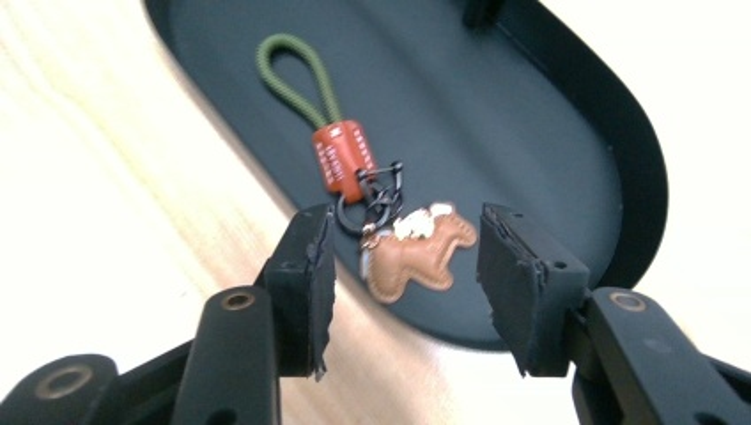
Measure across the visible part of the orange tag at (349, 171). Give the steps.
Physical span ≈ 4.2 cm
Edge pixels: (333, 123), (359, 200)
Apparent span = √((359 - 333)² + (200 - 123)²) = 81 px
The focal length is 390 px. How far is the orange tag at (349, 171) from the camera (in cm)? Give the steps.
Distance = focal length · physical span / apparent span = 390 · 4.2 / 81 = 20.2 cm
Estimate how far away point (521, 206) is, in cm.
19.4
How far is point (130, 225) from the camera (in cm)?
19.4
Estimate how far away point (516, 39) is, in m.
0.214
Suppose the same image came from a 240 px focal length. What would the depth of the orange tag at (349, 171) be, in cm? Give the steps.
Distance = focal length · physical span / apparent span = 240 · 4.2 / 81 = 12.4 cm
